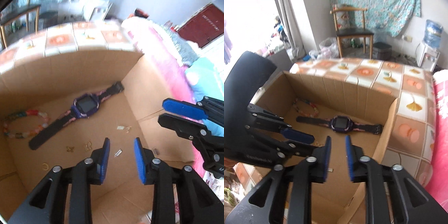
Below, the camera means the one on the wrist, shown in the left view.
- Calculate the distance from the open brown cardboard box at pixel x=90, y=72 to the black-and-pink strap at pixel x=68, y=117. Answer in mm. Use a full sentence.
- The direct distance between the open brown cardboard box at pixel x=90, y=72 and the black-and-pink strap at pixel x=68, y=117 works out to 82 mm.
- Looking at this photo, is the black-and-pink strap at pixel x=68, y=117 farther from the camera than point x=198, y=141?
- yes
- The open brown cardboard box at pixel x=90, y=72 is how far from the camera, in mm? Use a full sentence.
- In camera coordinates, the open brown cardboard box at pixel x=90, y=72 has a depth of 156 mm.
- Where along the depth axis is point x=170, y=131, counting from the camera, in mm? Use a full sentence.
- Relative to the camera, point x=170, y=131 sits at a depth of 158 mm.
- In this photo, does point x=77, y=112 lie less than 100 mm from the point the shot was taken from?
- no
